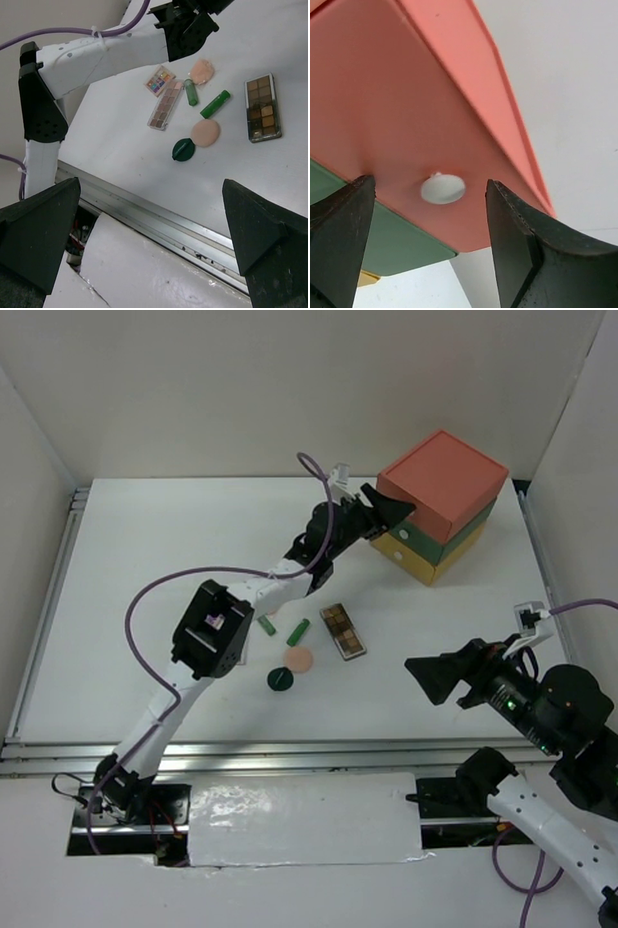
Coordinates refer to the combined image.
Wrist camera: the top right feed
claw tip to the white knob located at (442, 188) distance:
0.8 centimeters.
